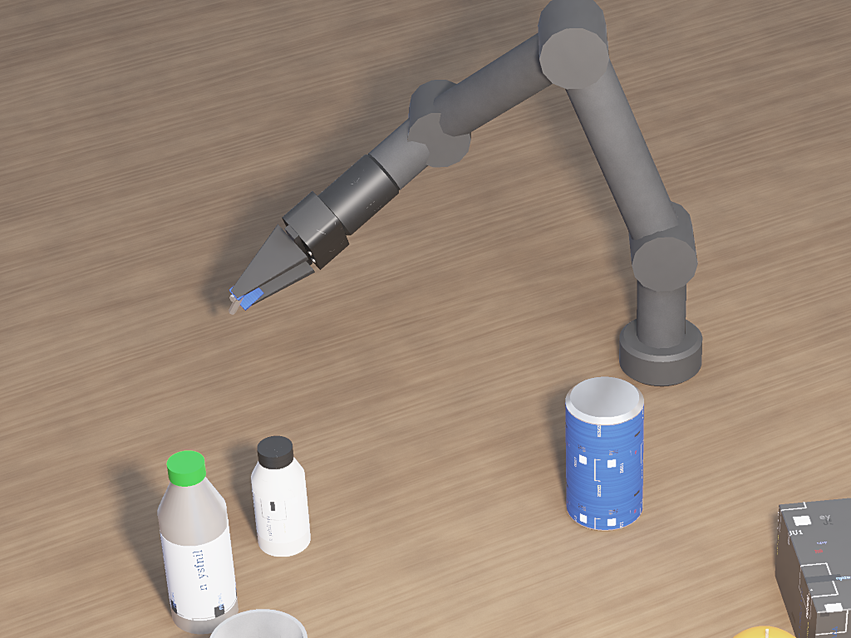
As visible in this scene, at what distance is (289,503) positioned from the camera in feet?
6.282

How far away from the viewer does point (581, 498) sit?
1938mm

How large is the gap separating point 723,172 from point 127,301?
653 mm

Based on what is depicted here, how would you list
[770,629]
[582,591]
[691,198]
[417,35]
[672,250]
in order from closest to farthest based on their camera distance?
[770,629], [582,591], [672,250], [691,198], [417,35]

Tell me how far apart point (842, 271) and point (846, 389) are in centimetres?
20.0

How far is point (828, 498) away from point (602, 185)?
565 mm

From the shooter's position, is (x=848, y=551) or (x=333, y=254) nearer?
(x=848, y=551)

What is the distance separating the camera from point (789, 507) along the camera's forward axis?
1.848 m

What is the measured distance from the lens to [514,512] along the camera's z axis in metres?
1.980

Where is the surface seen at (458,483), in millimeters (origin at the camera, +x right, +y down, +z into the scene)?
(29, 146, 2017)

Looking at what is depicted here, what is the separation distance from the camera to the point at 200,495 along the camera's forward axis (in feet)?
5.923

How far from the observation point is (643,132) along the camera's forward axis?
8.262ft

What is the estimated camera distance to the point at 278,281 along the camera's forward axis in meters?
2.147

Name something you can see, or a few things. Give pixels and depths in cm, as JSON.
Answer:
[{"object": "bottle", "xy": [196, 547], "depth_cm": 181.6}]

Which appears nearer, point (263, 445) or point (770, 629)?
point (770, 629)

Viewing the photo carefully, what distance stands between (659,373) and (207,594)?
506mm

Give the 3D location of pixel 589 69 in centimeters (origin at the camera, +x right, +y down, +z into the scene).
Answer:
(14.0, -21.3, 194.1)

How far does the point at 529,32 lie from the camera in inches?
107.40
